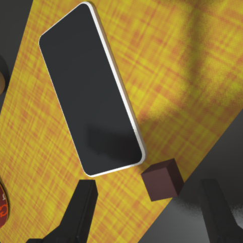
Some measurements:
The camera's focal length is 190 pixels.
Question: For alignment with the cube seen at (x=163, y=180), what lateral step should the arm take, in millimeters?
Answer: Right 11 millimeters.

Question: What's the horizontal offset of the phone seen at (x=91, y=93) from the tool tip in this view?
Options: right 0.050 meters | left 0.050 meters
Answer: left 0.050 meters

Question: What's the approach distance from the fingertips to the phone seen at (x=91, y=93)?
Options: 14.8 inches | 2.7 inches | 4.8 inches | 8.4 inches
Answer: 2.7 inches

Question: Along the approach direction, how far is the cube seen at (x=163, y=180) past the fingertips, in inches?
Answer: 0.2 inches.

